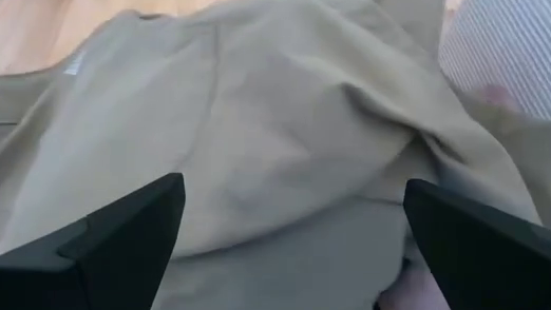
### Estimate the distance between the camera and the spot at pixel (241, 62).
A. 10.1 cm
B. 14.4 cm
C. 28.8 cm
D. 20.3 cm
B

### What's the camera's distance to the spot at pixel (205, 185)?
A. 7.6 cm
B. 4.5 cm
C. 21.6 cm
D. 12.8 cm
D

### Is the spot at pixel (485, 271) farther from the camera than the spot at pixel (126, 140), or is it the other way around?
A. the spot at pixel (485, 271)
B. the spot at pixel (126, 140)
B

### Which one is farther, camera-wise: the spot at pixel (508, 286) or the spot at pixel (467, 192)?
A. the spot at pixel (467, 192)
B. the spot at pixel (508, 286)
A

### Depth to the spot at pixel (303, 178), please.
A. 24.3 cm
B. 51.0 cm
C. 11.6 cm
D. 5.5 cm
C

